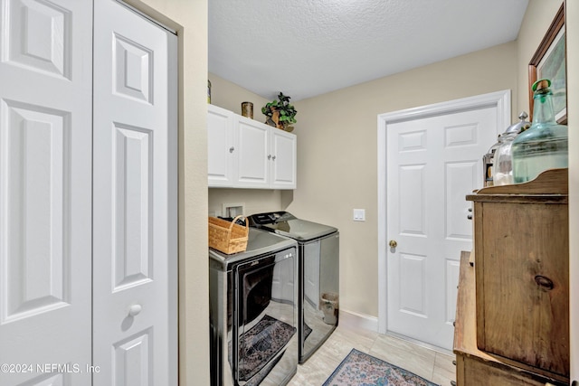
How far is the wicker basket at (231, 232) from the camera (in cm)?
145.2
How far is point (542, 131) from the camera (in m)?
0.67
